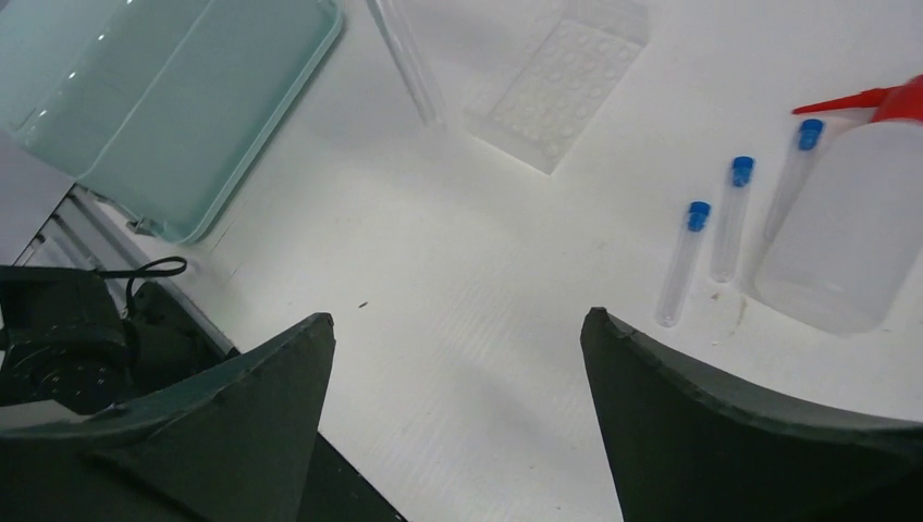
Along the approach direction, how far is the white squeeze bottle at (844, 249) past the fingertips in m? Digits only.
0.074

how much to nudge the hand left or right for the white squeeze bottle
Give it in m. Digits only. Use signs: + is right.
0.194

